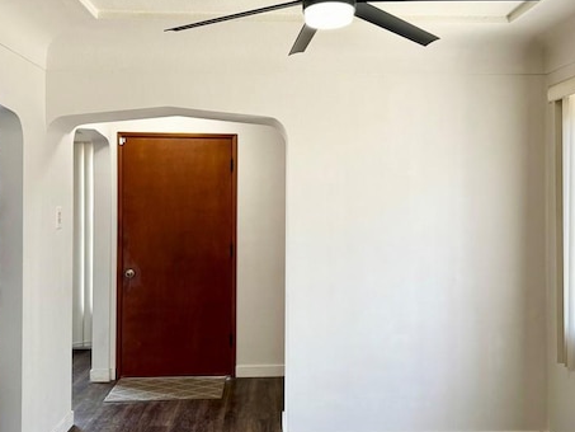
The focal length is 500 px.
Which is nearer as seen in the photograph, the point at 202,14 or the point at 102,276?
the point at 202,14

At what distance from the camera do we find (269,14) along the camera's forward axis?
2726 millimetres

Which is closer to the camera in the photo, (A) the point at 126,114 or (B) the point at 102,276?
(A) the point at 126,114

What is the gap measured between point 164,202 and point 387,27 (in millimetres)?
2799

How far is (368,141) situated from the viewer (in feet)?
10.0

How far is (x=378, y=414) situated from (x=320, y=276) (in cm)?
91

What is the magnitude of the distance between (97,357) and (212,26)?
2923 millimetres

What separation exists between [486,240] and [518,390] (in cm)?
94

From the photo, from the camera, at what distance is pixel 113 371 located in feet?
14.0

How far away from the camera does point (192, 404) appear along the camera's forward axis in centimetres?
376

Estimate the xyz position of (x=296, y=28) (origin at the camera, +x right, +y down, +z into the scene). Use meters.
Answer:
(0.05, -1.10, 2.89)

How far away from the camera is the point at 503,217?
10.2 ft

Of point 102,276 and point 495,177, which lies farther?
point 102,276

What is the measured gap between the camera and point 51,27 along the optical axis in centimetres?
273

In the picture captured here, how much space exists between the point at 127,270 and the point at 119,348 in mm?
672

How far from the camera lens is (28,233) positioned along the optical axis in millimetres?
2733

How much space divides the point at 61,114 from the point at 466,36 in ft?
8.07

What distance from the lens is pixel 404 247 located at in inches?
121

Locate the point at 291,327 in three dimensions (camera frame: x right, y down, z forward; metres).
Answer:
(0.02, 0.67, 3.05)

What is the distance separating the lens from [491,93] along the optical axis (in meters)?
3.08

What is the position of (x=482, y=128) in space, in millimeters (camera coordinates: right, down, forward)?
(1214, -541, 3091)
